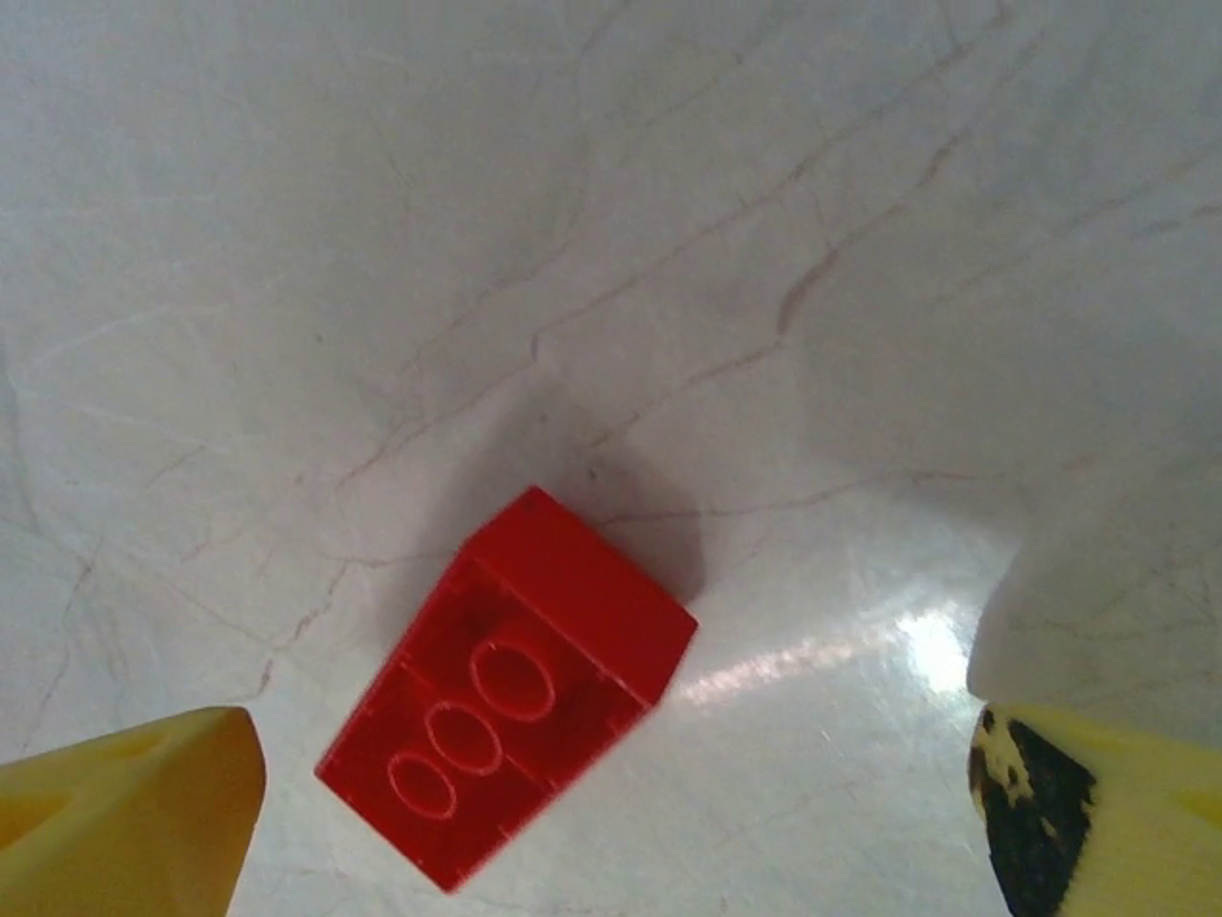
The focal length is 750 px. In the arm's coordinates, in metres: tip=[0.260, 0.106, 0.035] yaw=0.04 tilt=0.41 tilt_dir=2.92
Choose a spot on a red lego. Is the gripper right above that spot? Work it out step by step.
Red lego: at (506, 688)
Going straight down, the gripper lands at: (626, 722)
Error right in the picture ≈ -0.018 m
Error up in the picture ≈ -0.001 m
Picture right, in the arm's axes = (cos(yaw), sin(yaw)) = (cos(0.04), sin(0.04)) = (0.999, 0.040)
Picture up, in the arm's axes = (-sin(yaw), cos(yaw)) = (-0.040, 0.999)
Move = error right × picture right + error up × picture up = -0.018 × (0.999, 0.040) + (-0.001) × (-0.040, 0.999) = (-0.018, -0.002) m
Goal = tip + move = (0.260, 0.106) + (-0.018, -0.002) = (0.242, 0.104) m
Distance to move = √((-0.018)² + (-0.002)²) = 0.018 m
Lined up (within 0.02 m)? 0.018 < 0.02, so yes
